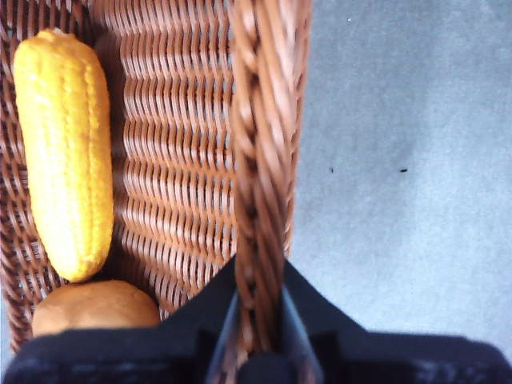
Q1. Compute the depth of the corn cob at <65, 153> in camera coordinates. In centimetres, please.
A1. roughly 19 centimetres

